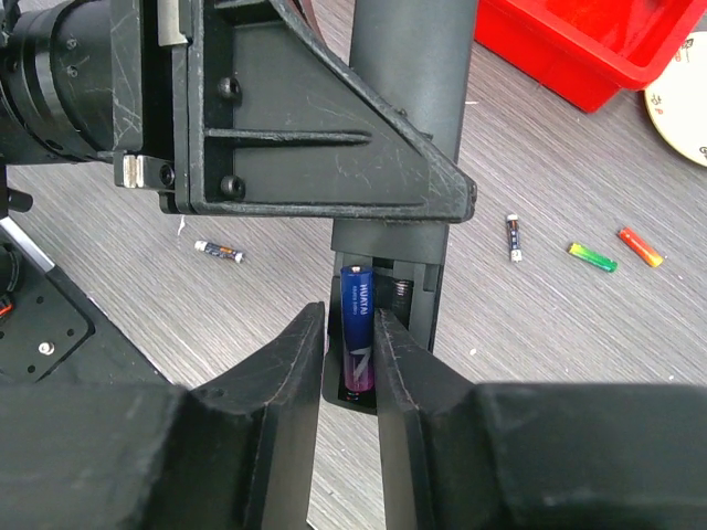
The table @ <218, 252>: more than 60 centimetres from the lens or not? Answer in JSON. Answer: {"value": false}
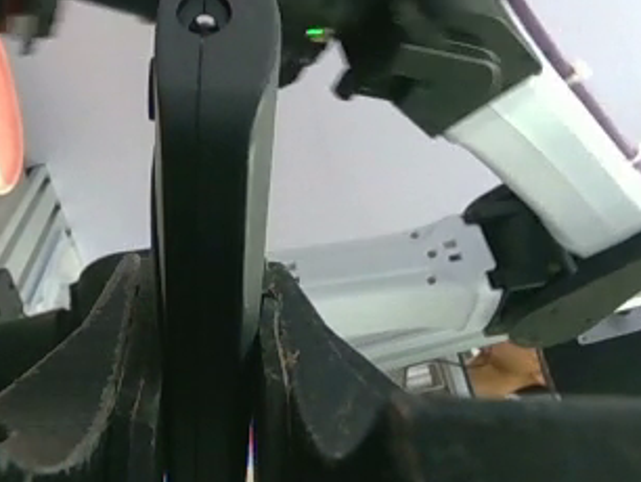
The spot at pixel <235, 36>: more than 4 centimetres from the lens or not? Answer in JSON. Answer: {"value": true}
